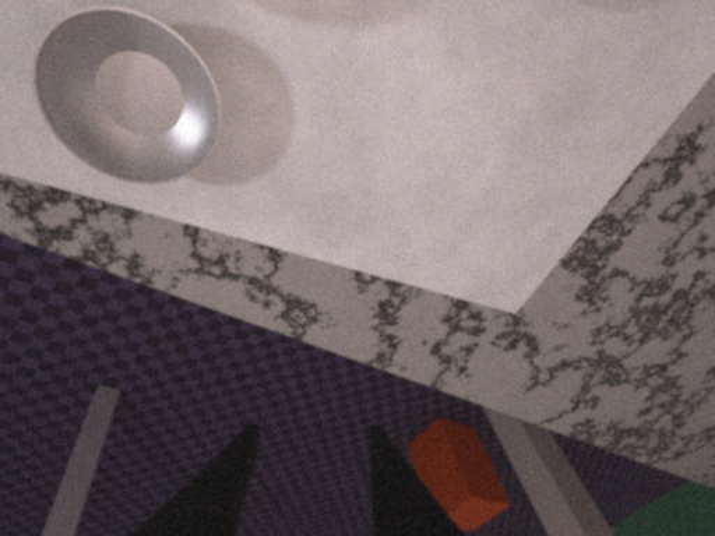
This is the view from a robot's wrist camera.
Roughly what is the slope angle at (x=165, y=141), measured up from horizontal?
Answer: 29°.
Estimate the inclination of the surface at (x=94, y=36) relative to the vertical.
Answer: 54°.
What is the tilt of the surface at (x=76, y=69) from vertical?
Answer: 57°.
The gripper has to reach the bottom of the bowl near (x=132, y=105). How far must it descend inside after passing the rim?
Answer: 19 mm.
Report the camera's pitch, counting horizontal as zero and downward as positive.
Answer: 52°.
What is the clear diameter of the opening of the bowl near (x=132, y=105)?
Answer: 79 mm.
